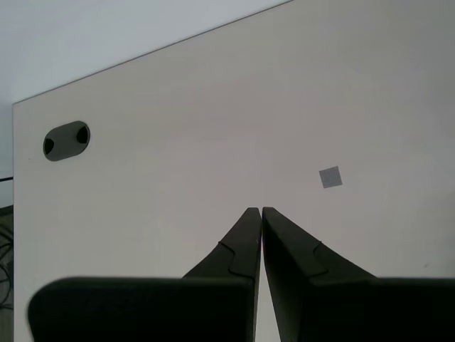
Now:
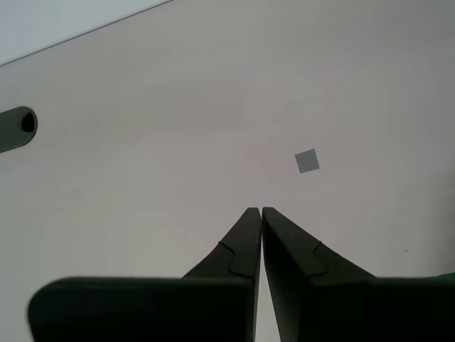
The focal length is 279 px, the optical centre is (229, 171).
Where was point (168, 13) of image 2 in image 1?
[207, 41]
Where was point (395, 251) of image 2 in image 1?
[413, 265]
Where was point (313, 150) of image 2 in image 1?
[336, 167]
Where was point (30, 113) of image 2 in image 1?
[84, 127]
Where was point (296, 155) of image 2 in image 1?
[320, 171]
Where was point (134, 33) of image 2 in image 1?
[177, 58]
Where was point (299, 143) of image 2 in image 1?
[323, 160]
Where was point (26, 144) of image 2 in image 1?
[80, 153]
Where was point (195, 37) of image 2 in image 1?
[231, 63]
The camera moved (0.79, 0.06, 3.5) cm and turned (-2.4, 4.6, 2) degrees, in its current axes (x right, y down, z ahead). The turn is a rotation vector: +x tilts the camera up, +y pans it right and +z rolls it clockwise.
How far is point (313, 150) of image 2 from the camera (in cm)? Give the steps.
Match in image 1: (336, 167)
Lens distortion: small
Corrected for the turn = (336, 167) rotated by (2.4, -4.6, -2) degrees = (311, 152)
Shift in x = 311 - 313 = -2 px, too small to triangulate
Estimated depth ~ 30.7 cm
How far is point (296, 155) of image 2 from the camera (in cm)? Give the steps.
Match in image 1: (320, 171)
Lens distortion: small
Corrected for the turn = (320, 171) rotated by (2.4, -4.6, -2) degrees = (296, 157)
Shift in y = 157 - 155 = 2 px, too small to triangulate
Estimated depth ~ 31.0 cm
